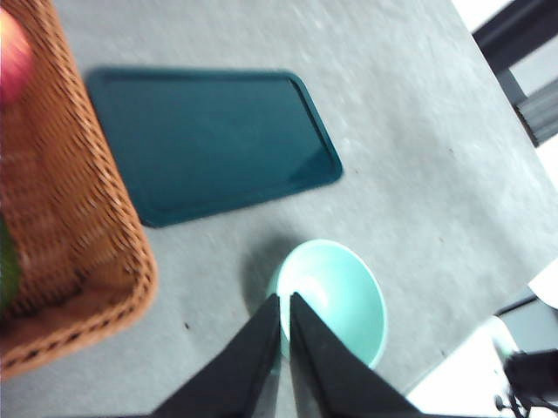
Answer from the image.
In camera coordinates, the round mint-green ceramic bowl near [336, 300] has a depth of 399mm.
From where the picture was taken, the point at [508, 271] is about 631mm away.
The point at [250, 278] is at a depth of 373mm.
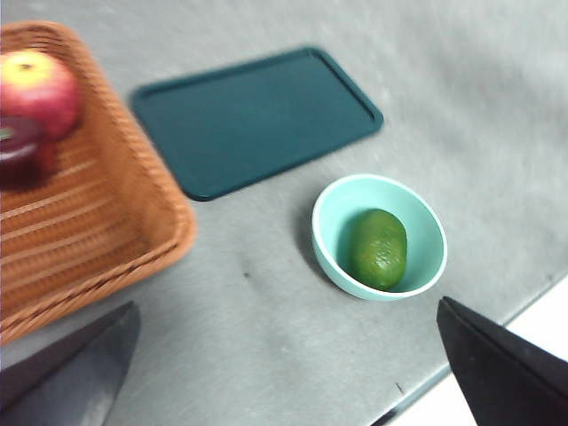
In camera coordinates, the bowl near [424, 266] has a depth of 355mm.
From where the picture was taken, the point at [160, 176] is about 321mm away.
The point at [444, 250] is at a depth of 350mm.
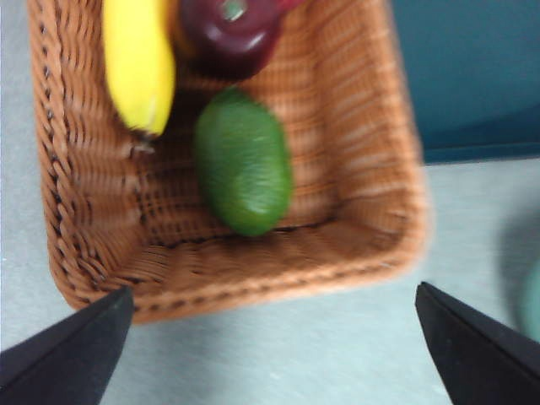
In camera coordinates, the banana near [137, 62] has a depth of 209mm.
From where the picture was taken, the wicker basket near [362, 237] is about 229mm away.
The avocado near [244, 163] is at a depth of 204mm.
